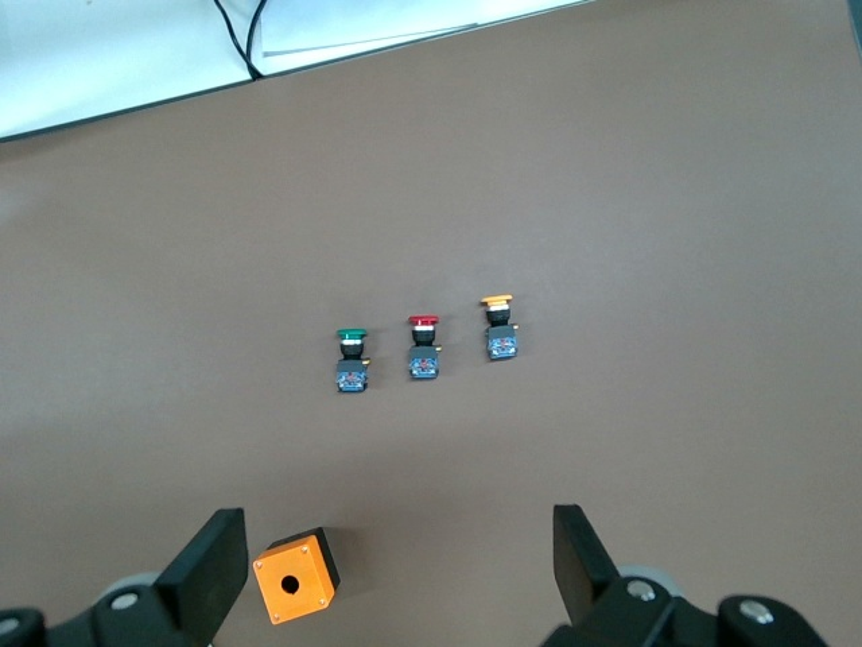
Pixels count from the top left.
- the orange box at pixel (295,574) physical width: 8.6 centimeters.
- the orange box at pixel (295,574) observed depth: 61.1 centimeters.
